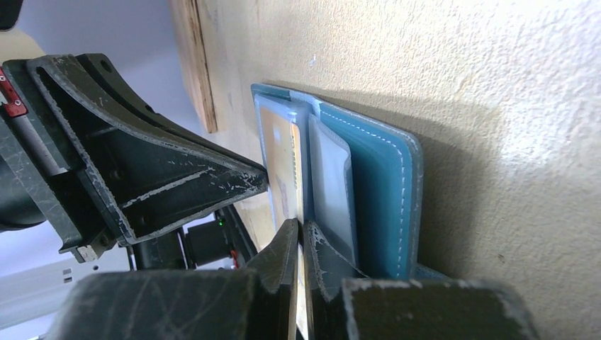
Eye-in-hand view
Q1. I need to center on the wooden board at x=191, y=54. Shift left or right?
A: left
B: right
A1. A: left

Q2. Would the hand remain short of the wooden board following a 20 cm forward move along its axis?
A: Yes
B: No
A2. A: Yes

